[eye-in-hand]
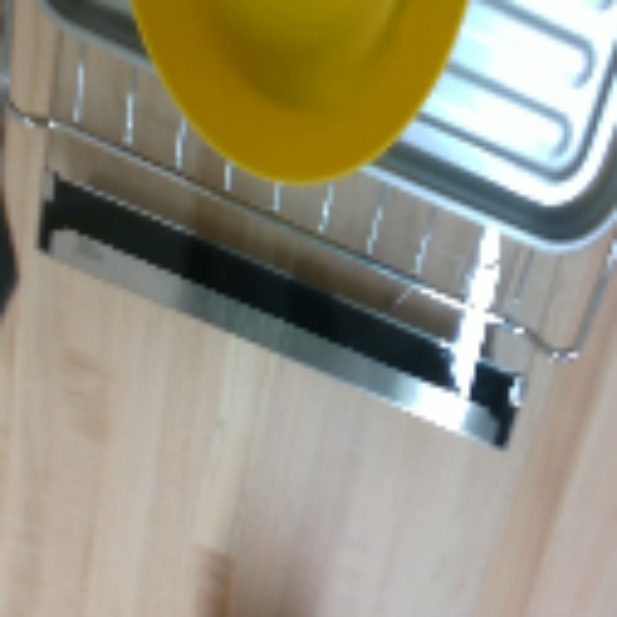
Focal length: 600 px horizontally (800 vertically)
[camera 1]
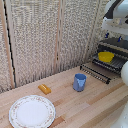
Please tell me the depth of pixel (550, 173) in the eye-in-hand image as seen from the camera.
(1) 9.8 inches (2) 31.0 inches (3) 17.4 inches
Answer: 1
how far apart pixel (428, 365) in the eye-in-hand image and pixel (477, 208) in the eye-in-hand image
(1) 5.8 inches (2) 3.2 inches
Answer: 2
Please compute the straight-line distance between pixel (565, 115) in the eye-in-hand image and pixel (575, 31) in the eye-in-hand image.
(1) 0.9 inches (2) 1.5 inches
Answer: 1
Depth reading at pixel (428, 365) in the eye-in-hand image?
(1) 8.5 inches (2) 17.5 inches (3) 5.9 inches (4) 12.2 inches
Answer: 4
